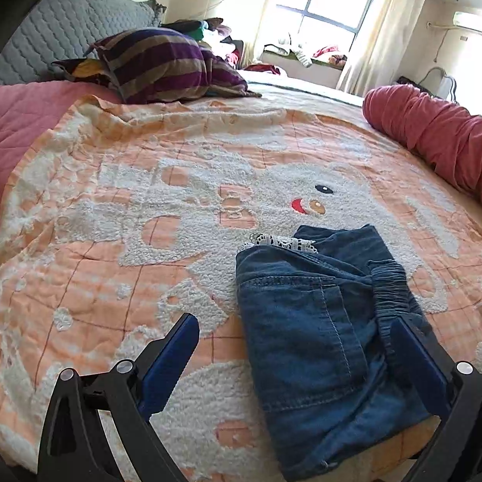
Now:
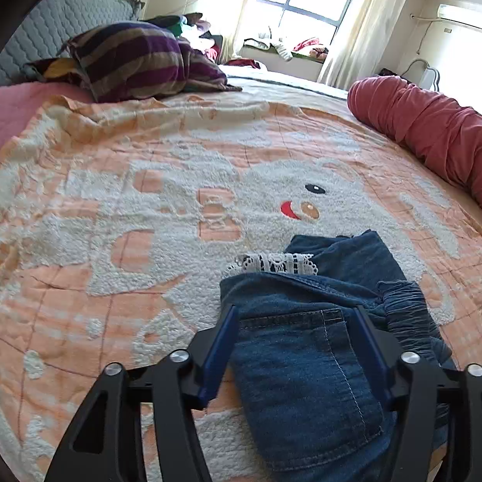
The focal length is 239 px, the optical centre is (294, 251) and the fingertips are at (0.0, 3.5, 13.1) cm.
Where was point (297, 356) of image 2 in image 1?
[296, 312]
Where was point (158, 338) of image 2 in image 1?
[179, 300]
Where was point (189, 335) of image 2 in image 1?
[205, 299]
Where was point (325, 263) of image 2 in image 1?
[325, 249]
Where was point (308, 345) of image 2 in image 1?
[306, 303]
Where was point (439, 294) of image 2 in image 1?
[433, 286]
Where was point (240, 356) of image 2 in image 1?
[248, 308]
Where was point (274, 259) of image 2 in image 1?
[282, 240]
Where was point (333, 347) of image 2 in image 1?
[328, 306]
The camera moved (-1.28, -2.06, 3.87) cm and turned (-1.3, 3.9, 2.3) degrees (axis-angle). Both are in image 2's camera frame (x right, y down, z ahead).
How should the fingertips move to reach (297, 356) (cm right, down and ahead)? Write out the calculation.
Same point in image 1: (296, 312)
Lens distortion: too large to triangulate
Depth by eye ≈ 13.6 cm
Right of the camera ≈ 0.2 cm
Down from the camera ≈ 6.5 cm
From the fingertips = (right, down, depth) − fingertips = (0.2, 6.5, 13.6) − (0.0, 3.5, 13.1) = (0.2, 3.0, 0.5) cm
Is that point where the fingertips would close? no
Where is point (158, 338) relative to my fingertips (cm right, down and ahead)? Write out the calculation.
Same point in image 1: (179, 300)
Lens distortion: too large to triangulate
Depth by eye ≈ 14.7 cm
Right of the camera ≈ -10.1 cm
Down from the camera ≈ 6.5 cm
From the fingertips = (right, down, depth) − fingertips = (-10.1, 6.5, 14.7) − (0.0, 3.5, 13.1) = (-10.1, 3.0, 1.6) cm
Is that point where the fingertips would close? no
